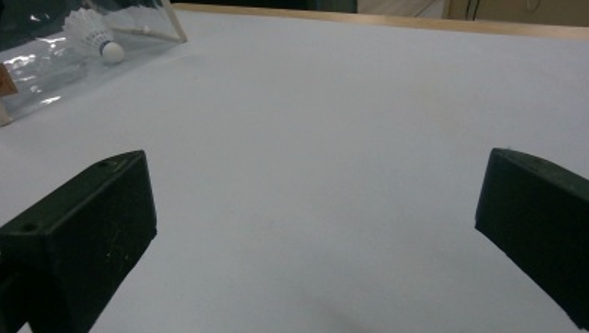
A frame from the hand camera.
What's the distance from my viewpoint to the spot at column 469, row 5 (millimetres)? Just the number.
1316
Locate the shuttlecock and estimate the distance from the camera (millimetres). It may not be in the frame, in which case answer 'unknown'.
column 94, row 33, 481mm
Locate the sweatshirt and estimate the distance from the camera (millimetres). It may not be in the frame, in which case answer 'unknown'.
unknown
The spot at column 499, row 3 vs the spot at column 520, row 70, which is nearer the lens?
spot at column 520, row 70
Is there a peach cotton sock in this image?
no
